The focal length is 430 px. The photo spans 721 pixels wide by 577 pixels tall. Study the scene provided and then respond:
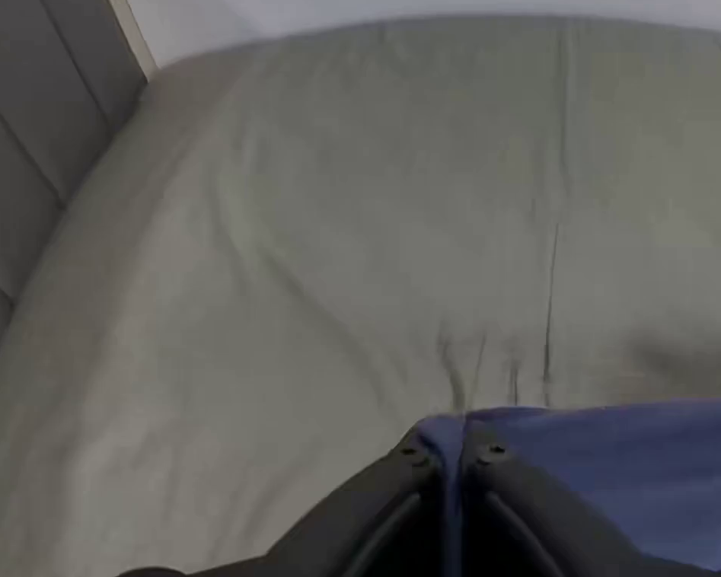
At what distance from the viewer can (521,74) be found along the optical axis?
0.463 meters

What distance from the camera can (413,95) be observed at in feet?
1.561

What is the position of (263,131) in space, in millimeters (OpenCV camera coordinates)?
(-122, -185, 496)

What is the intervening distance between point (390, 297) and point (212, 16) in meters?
0.631

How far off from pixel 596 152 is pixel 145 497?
1.670 feet

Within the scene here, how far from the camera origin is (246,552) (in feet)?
0.853

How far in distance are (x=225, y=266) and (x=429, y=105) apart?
28.3 cm

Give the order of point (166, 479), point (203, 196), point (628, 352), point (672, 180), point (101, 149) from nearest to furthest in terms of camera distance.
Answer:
point (628, 352), point (166, 479), point (672, 180), point (203, 196), point (101, 149)

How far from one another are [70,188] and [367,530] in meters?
0.660

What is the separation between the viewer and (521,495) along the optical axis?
0.074 meters

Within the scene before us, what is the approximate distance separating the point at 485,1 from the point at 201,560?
2.541 feet

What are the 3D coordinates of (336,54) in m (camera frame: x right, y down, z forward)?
(-0.047, -0.336, 0.571)

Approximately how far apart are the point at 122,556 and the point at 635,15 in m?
0.949

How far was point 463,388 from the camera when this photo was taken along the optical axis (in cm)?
28.7

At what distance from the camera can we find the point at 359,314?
336 mm

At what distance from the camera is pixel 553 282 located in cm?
31.3

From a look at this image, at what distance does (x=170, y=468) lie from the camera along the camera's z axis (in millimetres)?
303

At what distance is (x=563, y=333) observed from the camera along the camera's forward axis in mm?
290

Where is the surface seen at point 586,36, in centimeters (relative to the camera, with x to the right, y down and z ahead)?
(31.7, -36.9, 49.7)

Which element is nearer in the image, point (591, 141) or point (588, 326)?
point (588, 326)

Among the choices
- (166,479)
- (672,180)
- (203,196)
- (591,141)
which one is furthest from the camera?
(203,196)

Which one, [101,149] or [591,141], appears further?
[101,149]
